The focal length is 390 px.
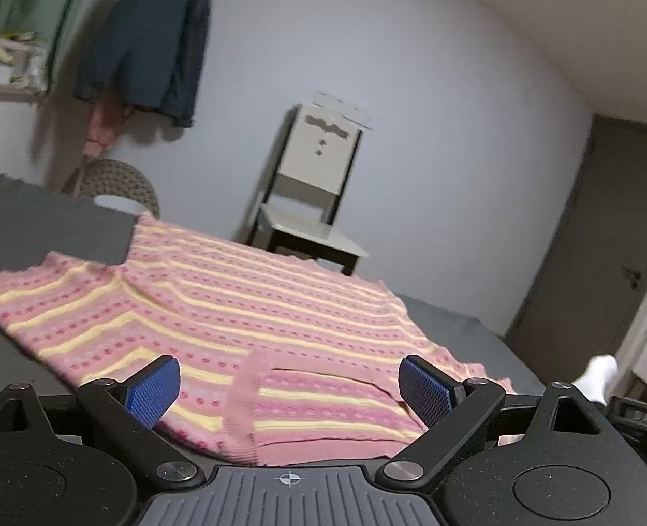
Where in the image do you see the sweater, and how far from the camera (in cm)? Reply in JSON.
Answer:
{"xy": [239, 307], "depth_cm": 50.4}

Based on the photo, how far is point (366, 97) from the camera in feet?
6.047

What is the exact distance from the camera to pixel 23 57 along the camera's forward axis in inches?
33.70

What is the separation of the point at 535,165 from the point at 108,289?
2654mm

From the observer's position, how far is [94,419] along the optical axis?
73 mm

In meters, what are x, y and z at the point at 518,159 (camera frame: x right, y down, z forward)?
(1.284, -0.673, 2.253)

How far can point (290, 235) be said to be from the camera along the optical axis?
4.749ft

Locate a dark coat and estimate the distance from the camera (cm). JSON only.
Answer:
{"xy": [156, 22], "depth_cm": 109.9}

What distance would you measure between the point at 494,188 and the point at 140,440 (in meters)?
2.503

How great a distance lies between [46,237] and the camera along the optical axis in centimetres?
43.4

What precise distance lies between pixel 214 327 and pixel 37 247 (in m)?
0.260

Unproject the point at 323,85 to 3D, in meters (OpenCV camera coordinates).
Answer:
(0.011, -0.861, 1.760)

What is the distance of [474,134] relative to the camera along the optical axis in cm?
209.6

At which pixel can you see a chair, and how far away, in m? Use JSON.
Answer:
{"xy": [317, 198], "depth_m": 1.878}

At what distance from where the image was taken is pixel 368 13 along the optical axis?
5.584 feet

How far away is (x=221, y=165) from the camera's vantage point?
174.5cm

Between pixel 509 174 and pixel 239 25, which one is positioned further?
pixel 509 174

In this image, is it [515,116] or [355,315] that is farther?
[515,116]

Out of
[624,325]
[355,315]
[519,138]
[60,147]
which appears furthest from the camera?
[519,138]

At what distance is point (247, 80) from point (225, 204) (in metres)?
0.604
